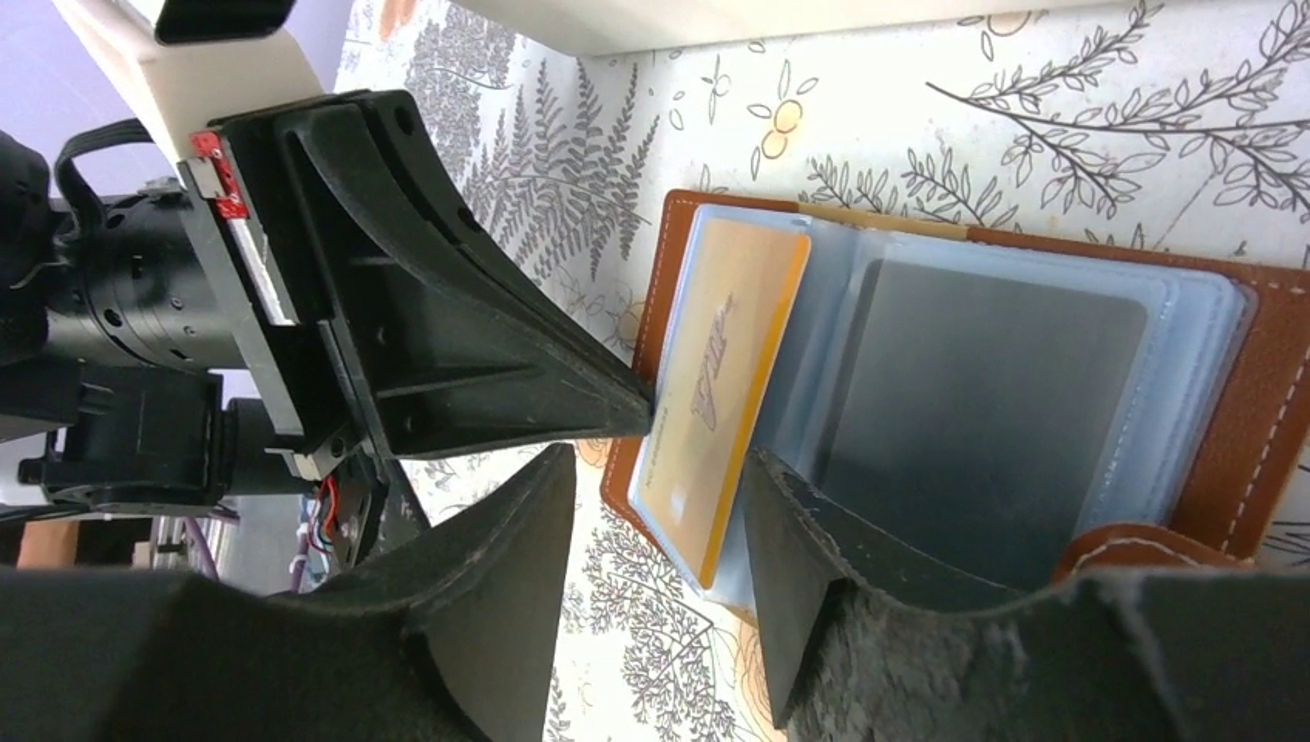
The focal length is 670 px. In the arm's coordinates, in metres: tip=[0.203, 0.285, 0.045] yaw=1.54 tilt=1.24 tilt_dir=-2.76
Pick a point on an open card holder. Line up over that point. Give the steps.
Open card holder: pixel (1236, 450)
Going straight down, the gripper lands at: (722, 463)
Gap right in the picture ≈ 0.095 m
Gap up in the picture ≈ -0.002 m
Picture right, in the arm's axes = (cos(yaw), sin(yaw)) = (cos(1.54), sin(1.54)) = (0.031, 1.000)
Picture up, in the arm's axes = (-sin(yaw), cos(yaw)) = (-1.000, 0.031)
Move = gap right × picture right + gap up × picture up = 0.095 × (0.031, 1.000) + (-0.002) × (-1.000, 0.031) = (0.005, 0.095) m
Goal = tip + move = (0.203, 0.285) + (0.005, 0.095) = (0.208, 0.380) m
Distance to move = √(0.005² + 0.095²) = 0.095 m
Lined up before the move (within 0.02 m)? 0.095 ≥ 0.02, so no
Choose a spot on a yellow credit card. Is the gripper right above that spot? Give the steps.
Yellow credit card: pixel (719, 356)
Going straight down, the gripper lands at: (722, 463)
Gap right in the picture ≈ -0.001 m
Gap up in the picture ≈ 0.027 m
Picture right, in the arm's axes = (cos(yaw), sin(yaw)) = (cos(1.54), sin(1.54)) = (0.031, 1.000)
Picture up, in the arm's axes = (-sin(yaw), cos(yaw)) = (-1.000, 0.031)
Move = gap right × picture right + gap up × picture up = -0.001 × (0.031, 1.000) + 0.027 × (-1.000, 0.031) = (-0.027, 0.000) m
Goal = tip + move = (0.203, 0.285) + (-0.027, 0.000) = (0.176, 0.285) m
Distance to move = √((-0.027)² + 0.000²) = 0.027 m
Lined up (within 0.02 m)? 0.027 ≥ 0.02, so no
